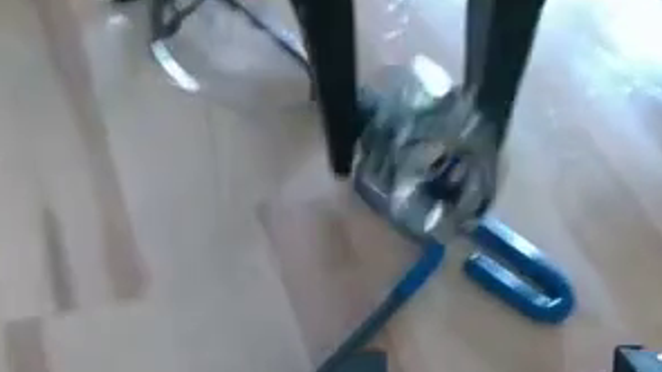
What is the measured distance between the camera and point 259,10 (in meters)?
0.375

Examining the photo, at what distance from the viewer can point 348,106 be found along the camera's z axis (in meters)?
0.160

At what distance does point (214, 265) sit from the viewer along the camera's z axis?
0.857 feet

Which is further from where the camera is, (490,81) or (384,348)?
(384,348)

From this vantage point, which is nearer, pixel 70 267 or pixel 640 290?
pixel 70 267

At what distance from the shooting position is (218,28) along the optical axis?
0.353 meters

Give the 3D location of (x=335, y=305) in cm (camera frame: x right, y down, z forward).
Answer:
(0.2, 4.3, 25.8)

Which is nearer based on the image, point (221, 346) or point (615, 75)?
point (221, 346)

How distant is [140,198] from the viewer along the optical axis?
10.86 inches

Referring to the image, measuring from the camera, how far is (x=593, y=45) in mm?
425

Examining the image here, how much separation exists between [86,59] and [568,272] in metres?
0.219

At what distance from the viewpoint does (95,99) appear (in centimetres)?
30.7

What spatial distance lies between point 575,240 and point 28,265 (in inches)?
8.33

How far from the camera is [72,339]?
232 mm

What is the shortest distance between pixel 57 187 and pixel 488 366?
165 mm

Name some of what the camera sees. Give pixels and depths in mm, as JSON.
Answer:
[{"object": "blue-handled hex key", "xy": [506, 270], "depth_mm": 285}, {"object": "silver socket", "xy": [423, 164], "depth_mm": 128}]

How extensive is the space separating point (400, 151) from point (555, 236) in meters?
0.198

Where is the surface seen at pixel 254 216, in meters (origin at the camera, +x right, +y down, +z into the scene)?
(-0.027, 0.012, 0.281)
